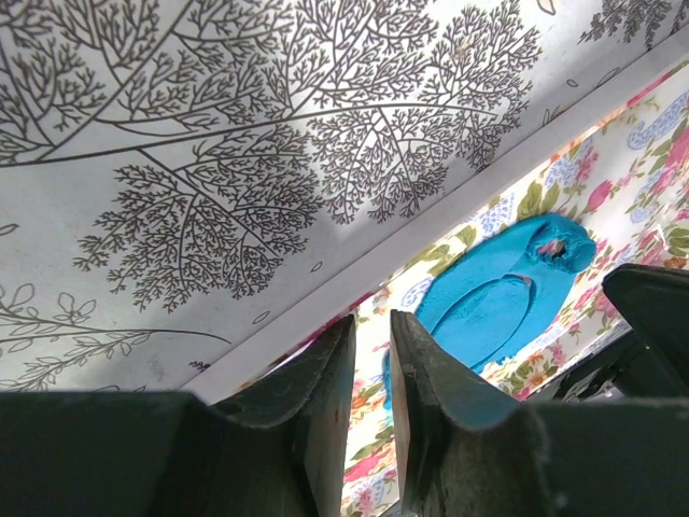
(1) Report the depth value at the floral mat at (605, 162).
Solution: 0.17 metres.
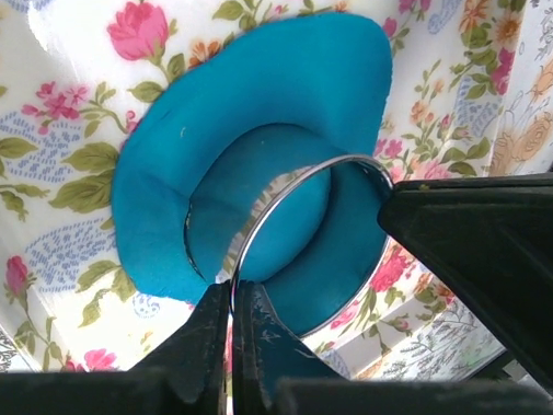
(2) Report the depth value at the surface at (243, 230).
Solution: 0.14 metres.
